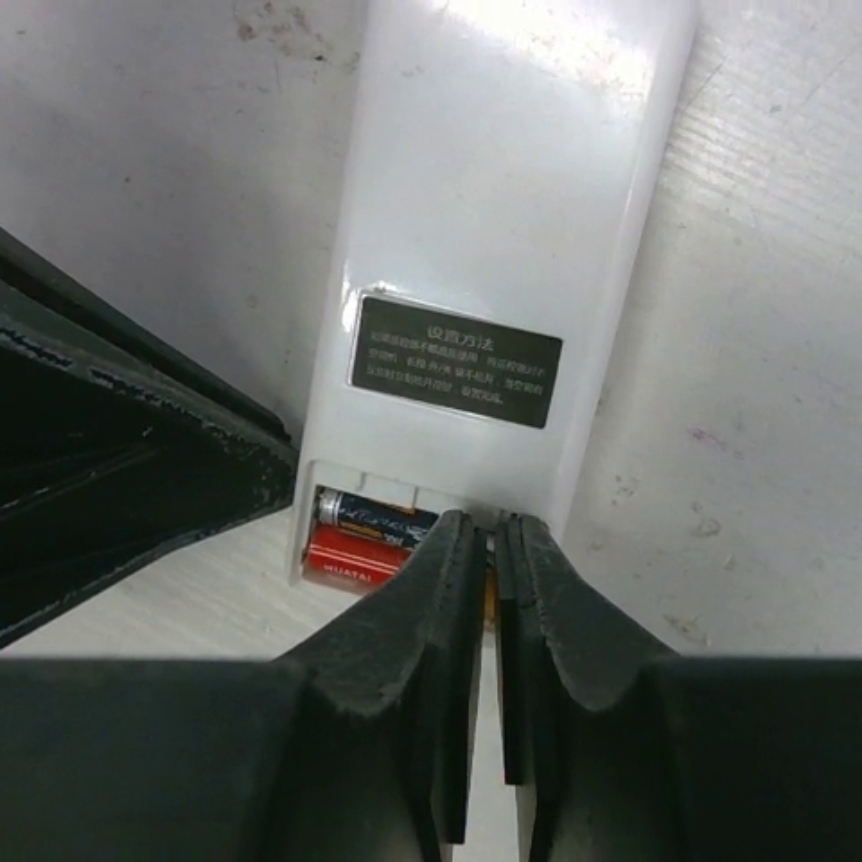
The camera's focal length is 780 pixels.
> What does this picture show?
A white remote control lies face down on a scuffed pale surface with its battery compartment open, and dark gripper fingers reach over the batteries inside.
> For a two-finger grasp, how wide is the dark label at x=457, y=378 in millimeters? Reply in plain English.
That'd be about 17 millimeters.
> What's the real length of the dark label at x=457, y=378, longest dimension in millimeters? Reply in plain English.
It comes to about 37 millimeters.
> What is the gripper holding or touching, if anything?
Its fingertips are at the open battery compartment, but it isn't clear whether they are gripping anything.
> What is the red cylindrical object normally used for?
Powering small electronic devices
